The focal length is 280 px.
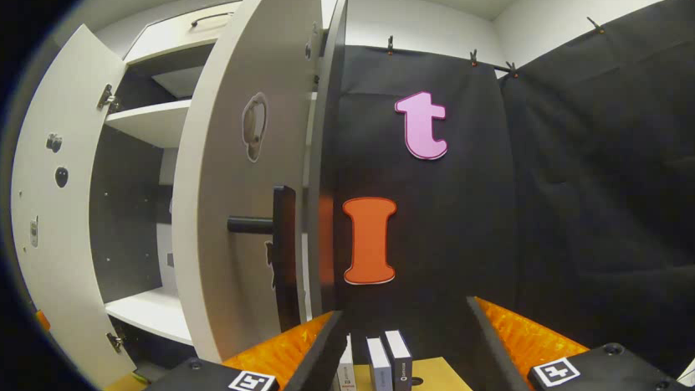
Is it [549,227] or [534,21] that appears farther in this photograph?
[534,21]

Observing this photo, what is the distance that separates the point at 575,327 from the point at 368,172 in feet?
3.085

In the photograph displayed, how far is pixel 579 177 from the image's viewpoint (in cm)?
61.5

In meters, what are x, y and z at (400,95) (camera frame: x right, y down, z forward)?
(0.186, -0.425, 0.922)

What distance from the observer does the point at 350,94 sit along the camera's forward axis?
919 millimetres

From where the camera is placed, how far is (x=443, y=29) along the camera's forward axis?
144.4 cm

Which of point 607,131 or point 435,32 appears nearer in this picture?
point 607,131

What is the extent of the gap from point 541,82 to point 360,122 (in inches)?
29.82

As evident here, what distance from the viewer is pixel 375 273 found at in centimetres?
81.4

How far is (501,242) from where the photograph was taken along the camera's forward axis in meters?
0.828

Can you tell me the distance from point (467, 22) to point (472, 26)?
58 mm

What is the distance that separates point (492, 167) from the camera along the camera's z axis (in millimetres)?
871

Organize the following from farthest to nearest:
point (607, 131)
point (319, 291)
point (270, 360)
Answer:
point (607, 131)
point (319, 291)
point (270, 360)

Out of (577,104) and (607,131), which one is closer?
(607,131)

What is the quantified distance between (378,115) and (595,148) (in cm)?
76.1

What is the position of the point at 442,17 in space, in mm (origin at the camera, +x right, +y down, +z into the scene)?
(623, -1506, 1468)

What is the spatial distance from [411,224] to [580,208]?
573mm

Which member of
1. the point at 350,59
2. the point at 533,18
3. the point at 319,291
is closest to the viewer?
the point at 319,291

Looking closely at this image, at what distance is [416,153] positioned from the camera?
87.9 centimetres

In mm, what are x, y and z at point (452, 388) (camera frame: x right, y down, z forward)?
(302, 714, 601)

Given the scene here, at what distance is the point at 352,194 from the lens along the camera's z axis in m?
0.857

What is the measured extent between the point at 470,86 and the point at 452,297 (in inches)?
37.34

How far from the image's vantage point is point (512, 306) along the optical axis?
0.786 metres
